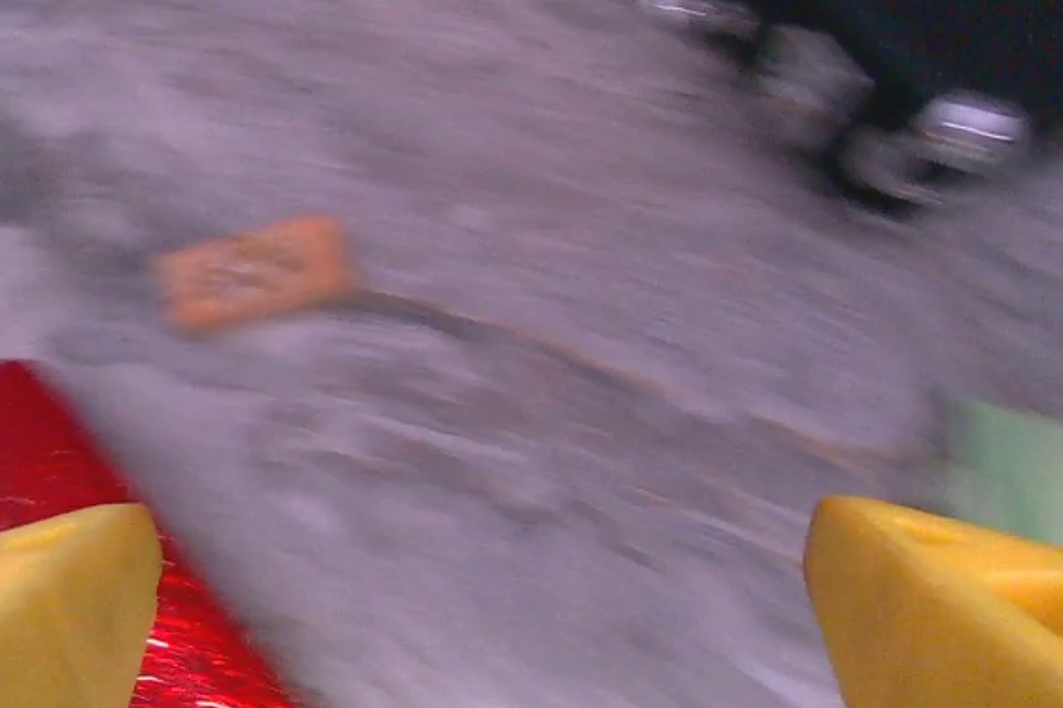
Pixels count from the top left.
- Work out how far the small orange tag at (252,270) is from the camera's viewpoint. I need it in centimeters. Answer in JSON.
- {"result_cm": 25.8}
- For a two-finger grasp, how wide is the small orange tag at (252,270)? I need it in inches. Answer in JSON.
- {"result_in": 1.2}
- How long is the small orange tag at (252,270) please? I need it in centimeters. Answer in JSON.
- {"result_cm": 6.7}
